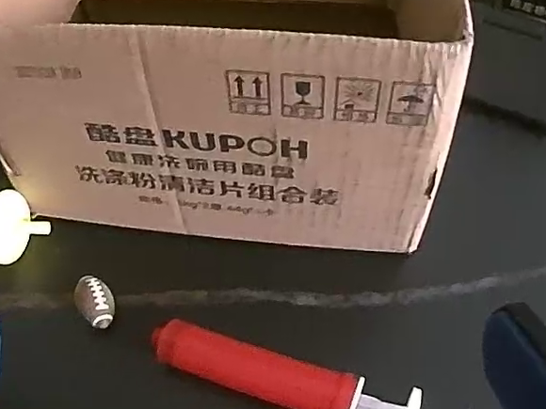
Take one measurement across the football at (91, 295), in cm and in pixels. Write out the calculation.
Actual size ≈ 3.1 cm
Endpoints: (82, 276), (108, 329)
Apparent size = √((108 - 82)² + (329 - 276)²) = 59 px
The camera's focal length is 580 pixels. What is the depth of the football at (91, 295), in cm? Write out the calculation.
Depth = focal length · actual size / apparent size = 580 · 3.1 / 59 = 30.5 cm
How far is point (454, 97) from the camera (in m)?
0.22
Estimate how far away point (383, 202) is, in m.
0.28
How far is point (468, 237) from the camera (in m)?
0.32
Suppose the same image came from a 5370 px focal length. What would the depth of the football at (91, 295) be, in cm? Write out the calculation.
Depth = focal length · actual size / apparent size = 5370 · 3.1 / 59 = 282.2 cm
